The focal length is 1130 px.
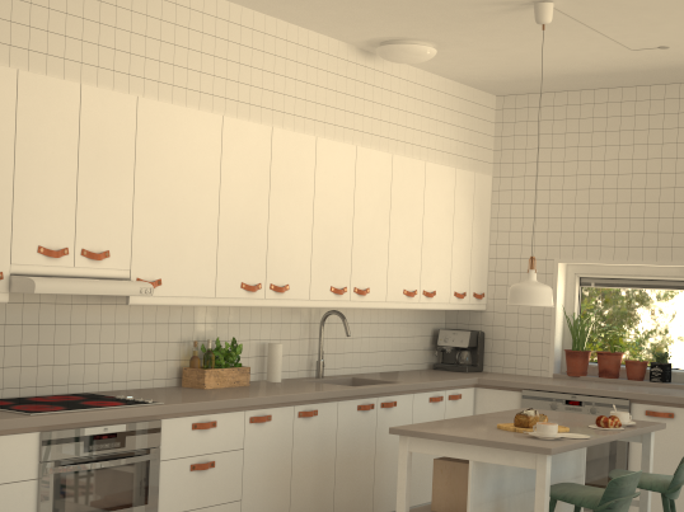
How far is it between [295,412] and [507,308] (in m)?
2.60

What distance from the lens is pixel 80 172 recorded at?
4896mm

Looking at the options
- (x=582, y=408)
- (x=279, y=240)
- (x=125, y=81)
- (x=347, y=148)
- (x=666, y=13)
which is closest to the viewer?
(x=125, y=81)

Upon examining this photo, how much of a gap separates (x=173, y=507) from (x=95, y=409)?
689 mm

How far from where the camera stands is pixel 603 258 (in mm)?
7611

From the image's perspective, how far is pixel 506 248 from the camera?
26.3ft

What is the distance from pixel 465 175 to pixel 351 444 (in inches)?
91.6

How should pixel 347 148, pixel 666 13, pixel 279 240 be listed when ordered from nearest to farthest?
pixel 666 13, pixel 279 240, pixel 347 148

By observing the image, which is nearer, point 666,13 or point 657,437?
point 666,13

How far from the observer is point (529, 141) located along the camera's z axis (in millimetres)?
7956

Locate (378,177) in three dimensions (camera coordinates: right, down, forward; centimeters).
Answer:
(22, -47, 686)

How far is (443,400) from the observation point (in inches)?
281

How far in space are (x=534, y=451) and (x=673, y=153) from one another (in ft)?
10.9

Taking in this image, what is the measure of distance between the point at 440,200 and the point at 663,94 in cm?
159

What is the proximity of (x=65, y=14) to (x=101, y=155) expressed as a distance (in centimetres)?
62

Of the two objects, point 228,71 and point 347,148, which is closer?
point 228,71

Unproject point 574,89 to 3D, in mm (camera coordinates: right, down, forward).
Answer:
(1571, -1125, 7759)

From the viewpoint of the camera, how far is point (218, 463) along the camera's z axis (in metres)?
5.34

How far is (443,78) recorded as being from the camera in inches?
295

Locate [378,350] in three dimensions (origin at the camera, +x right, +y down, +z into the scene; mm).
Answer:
(241, 630, 7521)

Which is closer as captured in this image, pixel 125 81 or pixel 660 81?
pixel 125 81

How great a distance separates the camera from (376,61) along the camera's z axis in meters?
6.84

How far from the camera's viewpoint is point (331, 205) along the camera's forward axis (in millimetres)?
6458
